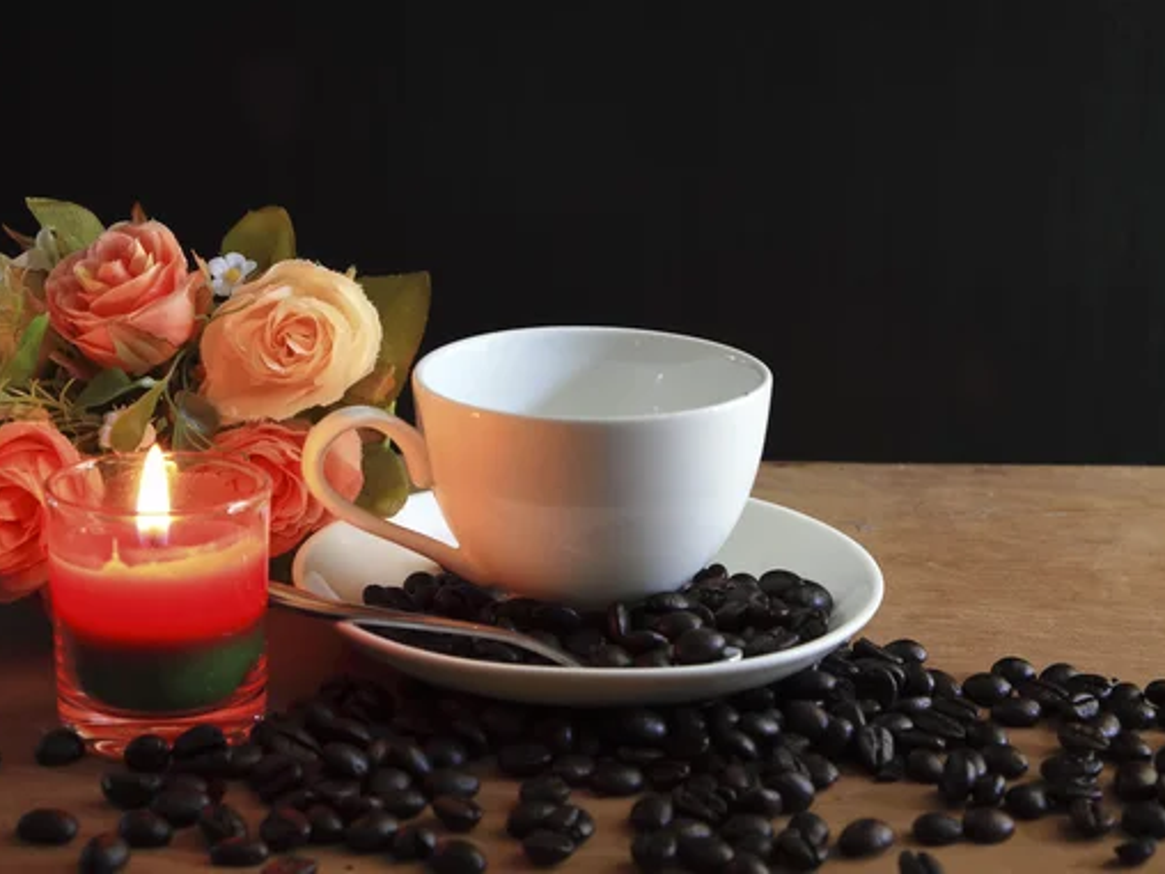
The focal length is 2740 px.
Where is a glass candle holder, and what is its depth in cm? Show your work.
Position in the image: (159, 595)
Edges: (157, 448), (157, 732)
Apparent size = 732 - 448 = 284 px
True size ~ 6.8 cm
Distance from the camera = focal length * true size / apparent size = 2740 * 6.8 / 284 = 65.6 cm
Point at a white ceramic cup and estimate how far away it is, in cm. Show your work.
Position in the image: (569, 459)
Edges: (303, 473), (762, 446)
Apparent size = sqrt((762 - 303)**2 + (473 - 446)**2) = 460 px
True size ~ 11.6 cm
Distance from the camera = focal length * true size / apparent size = 2740 * 11.6 / 460 = 69.1 cm
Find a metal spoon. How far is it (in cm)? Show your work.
Position in the image: (409, 622)
Edges: (271, 595), (579, 661)
Apparent size = sqrt((579 - 271)**2 + (661 - 595)**2) = 315 px
True size ~ 7.8 cm
Distance from the camera = focal length * true size / apparent size = 2740 * 7.8 / 315 = 67.8 cm
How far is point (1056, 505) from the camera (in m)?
0.866
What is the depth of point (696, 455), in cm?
68.4
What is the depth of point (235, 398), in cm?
72.6
